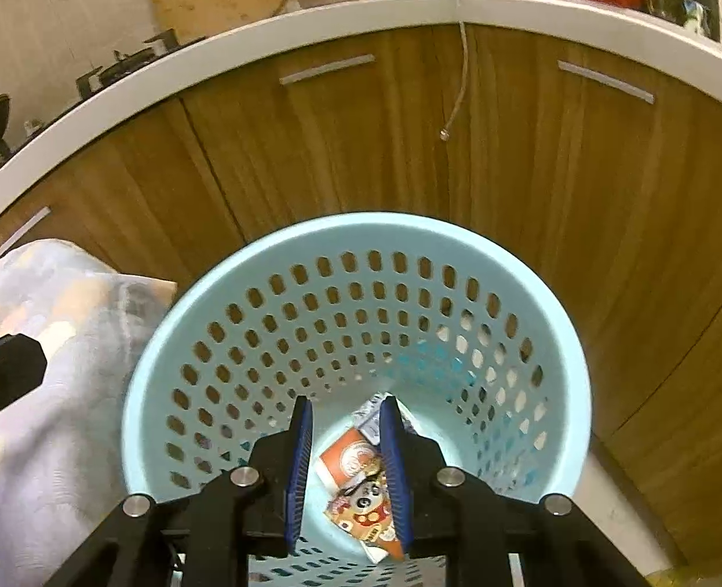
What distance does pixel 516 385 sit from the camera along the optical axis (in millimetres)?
218

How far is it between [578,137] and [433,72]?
0.252m

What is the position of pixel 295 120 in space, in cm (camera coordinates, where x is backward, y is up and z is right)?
(-46.5, 25.1, -9.1)

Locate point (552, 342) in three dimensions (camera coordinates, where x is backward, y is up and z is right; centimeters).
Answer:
(-17.3, -2.4, 10.4)

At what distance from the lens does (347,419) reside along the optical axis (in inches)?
14.96

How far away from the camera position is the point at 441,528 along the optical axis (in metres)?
0.062

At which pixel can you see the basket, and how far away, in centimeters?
[552,353], 17.1 centimeters

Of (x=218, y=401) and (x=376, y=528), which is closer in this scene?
(x=218, y=401)

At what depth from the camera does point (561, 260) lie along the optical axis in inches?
21.65

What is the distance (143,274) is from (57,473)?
1.417 ft

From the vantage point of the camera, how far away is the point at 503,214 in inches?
25.49

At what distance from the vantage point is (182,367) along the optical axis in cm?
23.0

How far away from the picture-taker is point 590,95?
0.340 m

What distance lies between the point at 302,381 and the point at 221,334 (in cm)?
11.4

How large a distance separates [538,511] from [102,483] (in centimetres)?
20.5

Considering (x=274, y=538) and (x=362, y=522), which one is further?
(x=362, y=522)

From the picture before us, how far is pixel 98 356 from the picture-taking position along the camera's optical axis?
178 millimetres

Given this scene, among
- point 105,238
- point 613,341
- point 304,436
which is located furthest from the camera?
point 613,341
